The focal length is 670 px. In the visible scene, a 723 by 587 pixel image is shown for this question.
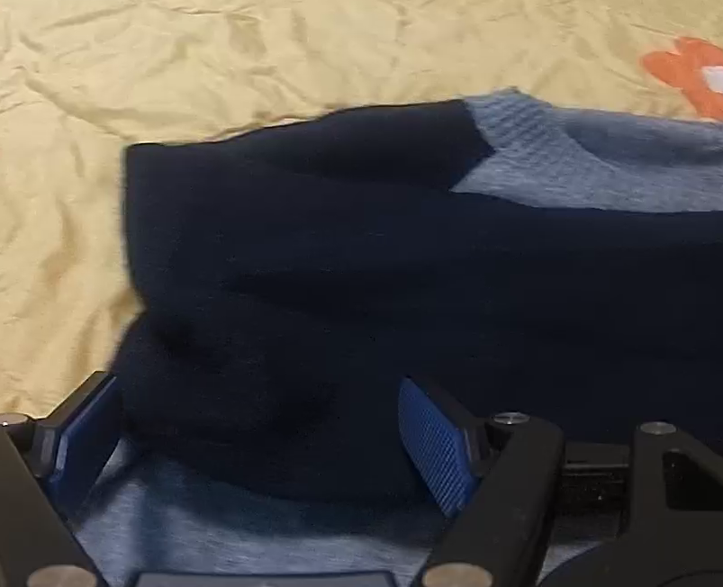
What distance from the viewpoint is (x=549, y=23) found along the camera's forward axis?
0.378 metres

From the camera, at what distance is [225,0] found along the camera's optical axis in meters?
0.393

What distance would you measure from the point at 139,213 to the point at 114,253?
0.071 ft

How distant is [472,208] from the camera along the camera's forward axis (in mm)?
234

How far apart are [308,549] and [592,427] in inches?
3.17

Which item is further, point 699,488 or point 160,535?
point 160,535

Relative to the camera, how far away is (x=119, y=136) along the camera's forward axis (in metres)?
0.292

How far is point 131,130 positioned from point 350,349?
0.174 metres

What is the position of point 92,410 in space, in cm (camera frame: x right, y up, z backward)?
(-4.9, -2.3, -11.6)

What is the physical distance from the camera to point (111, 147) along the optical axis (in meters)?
0.282

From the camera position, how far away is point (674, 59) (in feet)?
1.152

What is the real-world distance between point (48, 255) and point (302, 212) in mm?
100

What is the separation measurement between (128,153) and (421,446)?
0.179 metres

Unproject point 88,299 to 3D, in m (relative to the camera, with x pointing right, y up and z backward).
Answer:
(-0.096, -0.003, -0.223)

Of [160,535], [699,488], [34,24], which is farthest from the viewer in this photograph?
[34,24]

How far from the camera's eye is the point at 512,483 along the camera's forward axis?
0.278ft

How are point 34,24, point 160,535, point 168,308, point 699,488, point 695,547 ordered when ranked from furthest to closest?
point 34,24 → point 168,308 → point 160,535 → point 699,488 → point 695,547

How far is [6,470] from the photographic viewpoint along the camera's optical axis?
7.9 cm

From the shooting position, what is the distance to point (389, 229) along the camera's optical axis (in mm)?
224

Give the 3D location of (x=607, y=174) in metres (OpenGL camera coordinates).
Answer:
(0.102, 0.046, -0.260)

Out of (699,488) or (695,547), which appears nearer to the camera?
(695,547)

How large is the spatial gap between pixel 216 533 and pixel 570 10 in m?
0.376

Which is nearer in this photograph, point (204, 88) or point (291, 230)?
point (291, 230)
